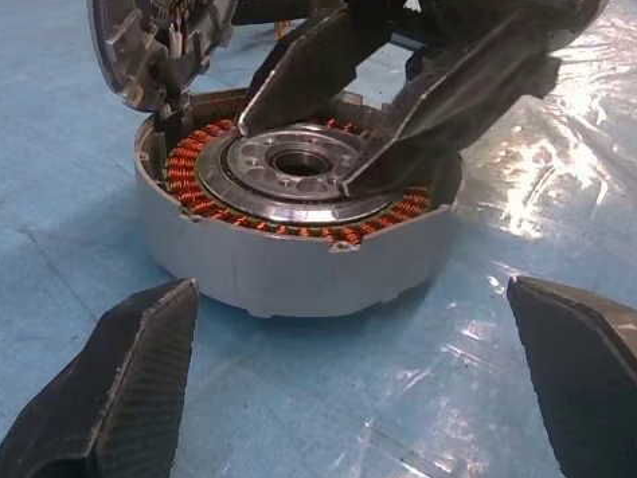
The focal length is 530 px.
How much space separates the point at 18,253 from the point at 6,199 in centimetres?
3.1

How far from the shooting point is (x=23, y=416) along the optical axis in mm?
62

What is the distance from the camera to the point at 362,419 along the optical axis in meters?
0.124

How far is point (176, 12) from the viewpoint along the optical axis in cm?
15.1

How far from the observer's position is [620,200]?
22.8cm

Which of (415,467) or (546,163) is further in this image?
(546,163)

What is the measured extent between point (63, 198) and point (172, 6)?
74 millimetres

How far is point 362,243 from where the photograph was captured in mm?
120

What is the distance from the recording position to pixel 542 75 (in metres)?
0.156

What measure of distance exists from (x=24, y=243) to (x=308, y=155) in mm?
90

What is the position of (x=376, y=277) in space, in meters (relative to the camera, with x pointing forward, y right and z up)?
(0.130, 0.014, -0.009)

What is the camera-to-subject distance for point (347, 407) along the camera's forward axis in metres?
0.126

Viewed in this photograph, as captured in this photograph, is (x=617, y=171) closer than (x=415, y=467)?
No

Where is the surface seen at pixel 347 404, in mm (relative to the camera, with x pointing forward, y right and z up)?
(127, 7, -40)

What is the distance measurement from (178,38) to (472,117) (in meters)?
0.087

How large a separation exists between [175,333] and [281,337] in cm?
5.2

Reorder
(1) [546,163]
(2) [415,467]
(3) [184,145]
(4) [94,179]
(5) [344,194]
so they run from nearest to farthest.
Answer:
(2) [415,467] < (5) [344,194] < (3) [184,145] < (4) [94,179] < (1) [546,163]

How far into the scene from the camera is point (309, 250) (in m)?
0.118

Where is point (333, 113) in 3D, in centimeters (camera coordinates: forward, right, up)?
(18.5, 0.5, 4.4)

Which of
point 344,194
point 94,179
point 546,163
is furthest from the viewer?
point 546,163

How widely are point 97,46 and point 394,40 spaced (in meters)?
0.106

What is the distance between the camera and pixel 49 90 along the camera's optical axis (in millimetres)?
239

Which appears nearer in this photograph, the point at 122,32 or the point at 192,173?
the point at 122,32
